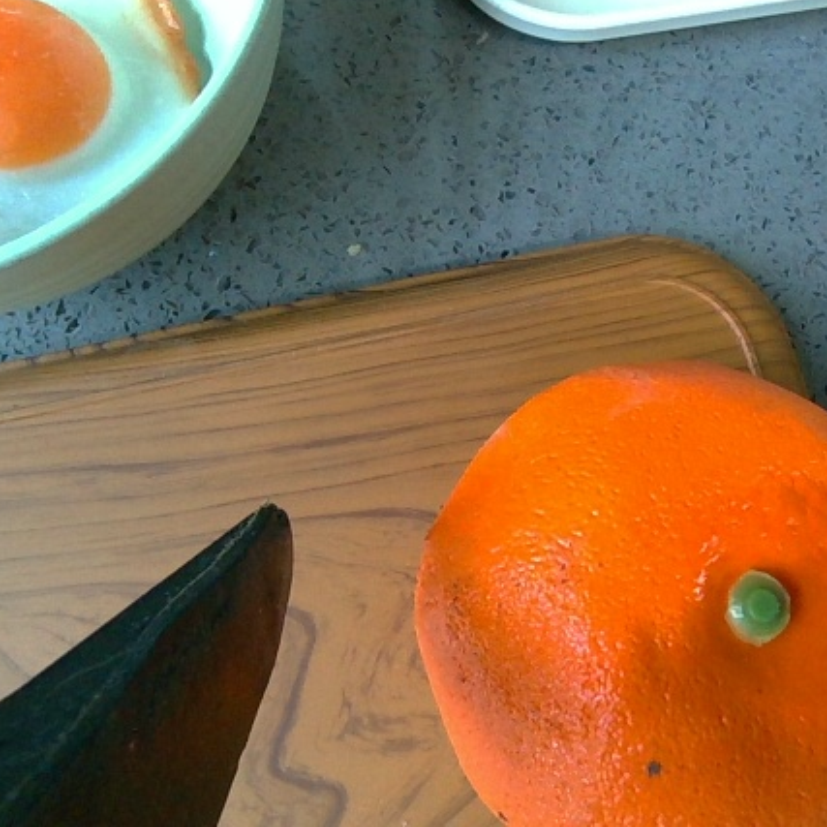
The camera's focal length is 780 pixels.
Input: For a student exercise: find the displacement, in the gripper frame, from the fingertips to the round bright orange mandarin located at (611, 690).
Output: 0.1 cm to the right; 0.6 cm down; 1.9 cm back
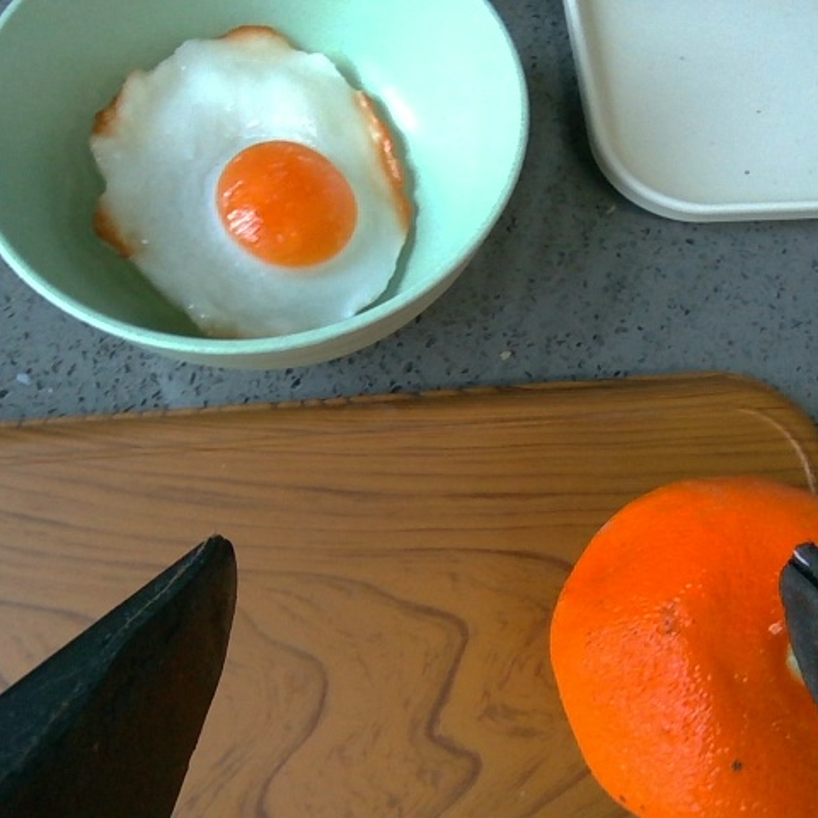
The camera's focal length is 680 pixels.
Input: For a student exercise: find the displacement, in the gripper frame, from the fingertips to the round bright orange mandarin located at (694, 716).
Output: 3.3 cm to the right; 2.9 cm down; 0.6 cm back
